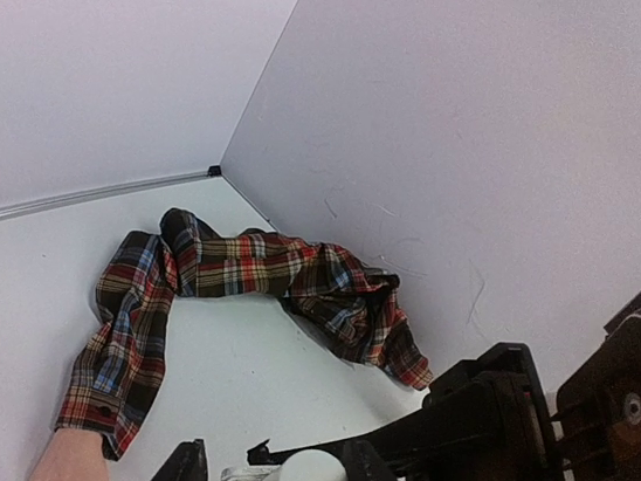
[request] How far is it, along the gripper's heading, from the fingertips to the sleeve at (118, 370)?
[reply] 26.7 centimeters.
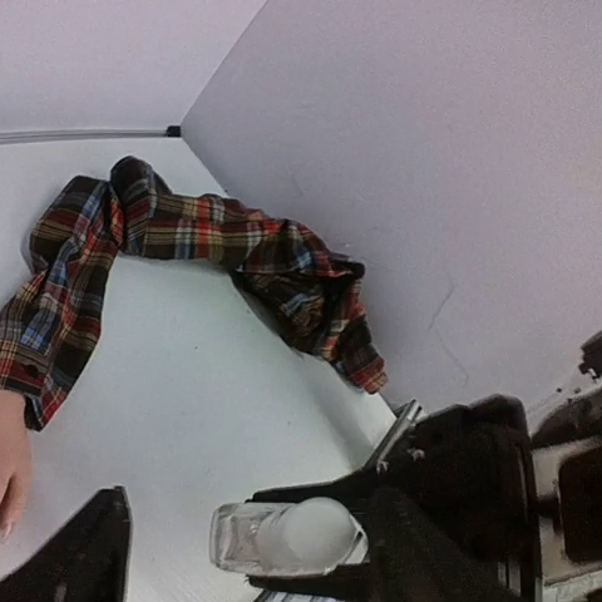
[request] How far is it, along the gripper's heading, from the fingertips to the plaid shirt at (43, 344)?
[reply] 26.2 centimeters.
